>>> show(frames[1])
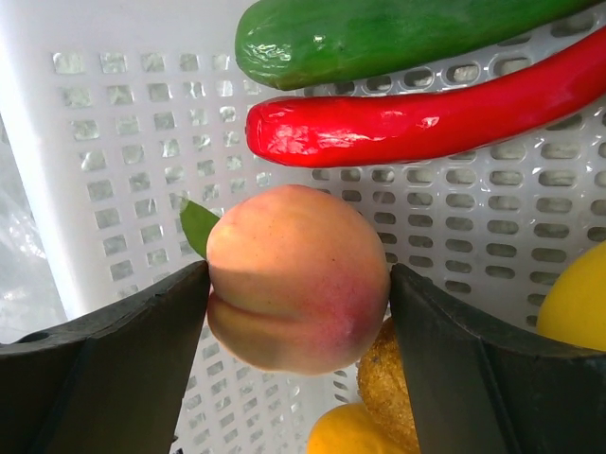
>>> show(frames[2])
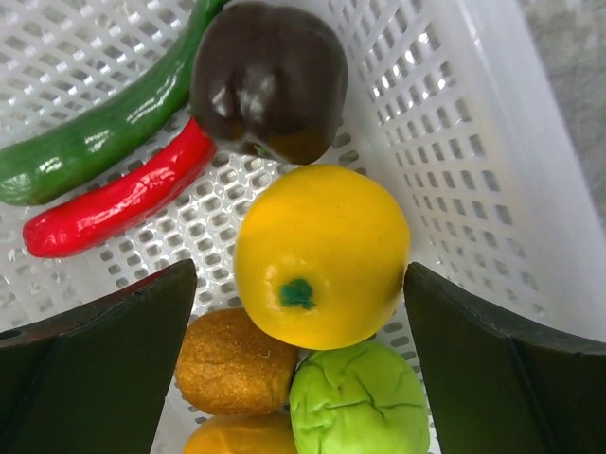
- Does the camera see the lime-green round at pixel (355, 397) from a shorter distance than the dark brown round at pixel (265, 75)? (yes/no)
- No.
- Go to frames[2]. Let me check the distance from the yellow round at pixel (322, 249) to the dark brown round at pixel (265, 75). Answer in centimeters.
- About 6.5 centimeters.
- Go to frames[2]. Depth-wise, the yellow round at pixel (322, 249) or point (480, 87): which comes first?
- Point (480, 87).
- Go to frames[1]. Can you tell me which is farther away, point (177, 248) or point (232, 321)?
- Point (177, 248).
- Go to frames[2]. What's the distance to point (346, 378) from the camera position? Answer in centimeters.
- About 16.4 centimeters.
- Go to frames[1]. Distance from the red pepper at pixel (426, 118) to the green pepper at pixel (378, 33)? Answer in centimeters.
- About 3.0 centimeters.
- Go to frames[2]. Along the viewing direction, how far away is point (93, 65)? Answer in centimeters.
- About 16.9 centimeters.
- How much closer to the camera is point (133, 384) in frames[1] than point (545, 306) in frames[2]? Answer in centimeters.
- 2.5 centimeters.
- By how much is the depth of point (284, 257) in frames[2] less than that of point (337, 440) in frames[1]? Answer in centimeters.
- 3.6 centimeters.
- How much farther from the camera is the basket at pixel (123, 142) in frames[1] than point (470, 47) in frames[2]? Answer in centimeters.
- 3.4 centimeters.
